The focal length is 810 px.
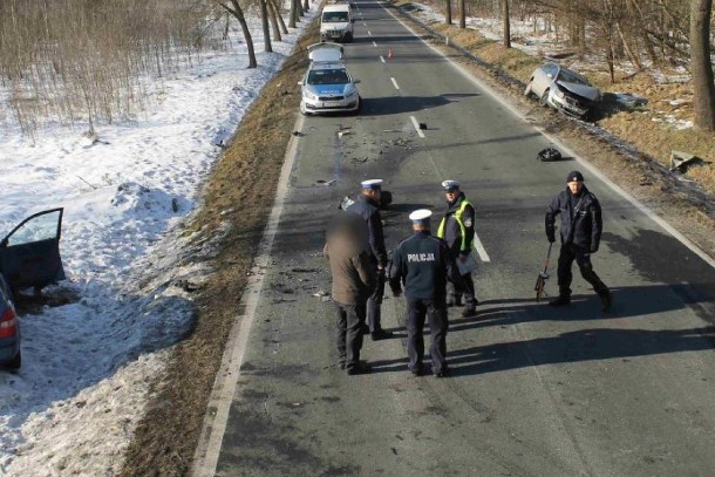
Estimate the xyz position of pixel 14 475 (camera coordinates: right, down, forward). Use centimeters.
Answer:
(-306, 212, 716)

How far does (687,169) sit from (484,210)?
4.91m

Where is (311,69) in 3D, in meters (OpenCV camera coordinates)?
(-1.35, -4.92, 23.40)

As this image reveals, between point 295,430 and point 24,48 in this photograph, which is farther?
point 24,48

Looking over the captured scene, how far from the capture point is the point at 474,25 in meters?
54.2

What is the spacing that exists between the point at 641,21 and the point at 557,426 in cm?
2212

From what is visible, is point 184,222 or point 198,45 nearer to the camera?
point 184,222

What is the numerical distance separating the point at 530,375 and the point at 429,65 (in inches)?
1013

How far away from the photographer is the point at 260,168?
16.8 m

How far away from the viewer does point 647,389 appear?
303 inches

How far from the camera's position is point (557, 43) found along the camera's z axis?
37919 mm

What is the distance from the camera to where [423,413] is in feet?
24.2

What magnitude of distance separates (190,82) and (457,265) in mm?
22575

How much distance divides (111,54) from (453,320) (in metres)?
18.6

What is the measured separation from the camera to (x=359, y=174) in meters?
16.0

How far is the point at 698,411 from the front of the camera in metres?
7.29

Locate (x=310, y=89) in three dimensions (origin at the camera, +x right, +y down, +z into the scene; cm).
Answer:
(-131, -411, 2217)

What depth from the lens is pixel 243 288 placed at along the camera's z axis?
10499 mm

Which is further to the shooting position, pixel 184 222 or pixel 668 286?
pixel 184 222

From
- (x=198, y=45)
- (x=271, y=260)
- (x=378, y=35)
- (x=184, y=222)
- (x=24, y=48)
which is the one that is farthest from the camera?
(x=378, y=35)

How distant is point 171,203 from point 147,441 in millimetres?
8744

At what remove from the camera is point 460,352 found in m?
8.58

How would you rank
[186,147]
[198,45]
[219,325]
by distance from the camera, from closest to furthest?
[219,325] → [186,147] → [198,45]
